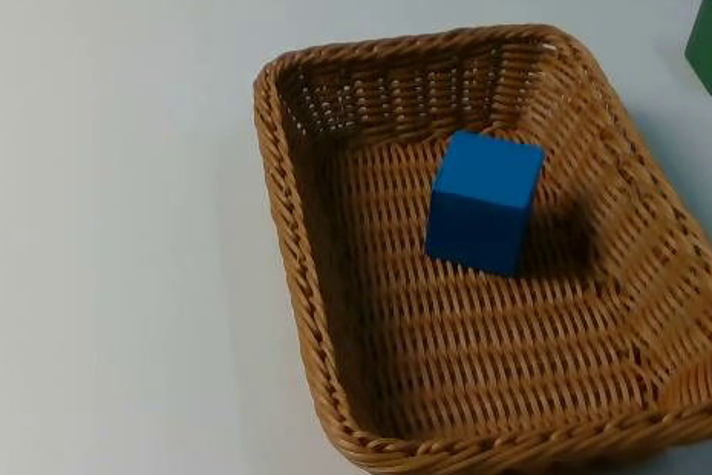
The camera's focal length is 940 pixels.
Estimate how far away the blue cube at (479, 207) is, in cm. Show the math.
True size: about 6.9 cm
Edges: (466, 265), (496, 138)
Size in pixels = sqrt((496 - 466)^2 + (265 - 138)^2) = 130 px
Depth = focal length * true size / size in pixels = 940 * 6.9 / 130 = 49.9 cm
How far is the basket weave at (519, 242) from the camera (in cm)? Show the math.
True size: about 19.6 cm
Edges: (290, 291), (684, 208)
Size in pixels = sqrt((684 - 290)^2 + (291 - 208)^2) = 403 px
Depth = focal length * true size / size in pixels = 940 * 19.6 / 403 = 45.7 cm
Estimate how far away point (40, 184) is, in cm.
58.5
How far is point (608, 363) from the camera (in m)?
0.470
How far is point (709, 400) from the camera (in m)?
0.387
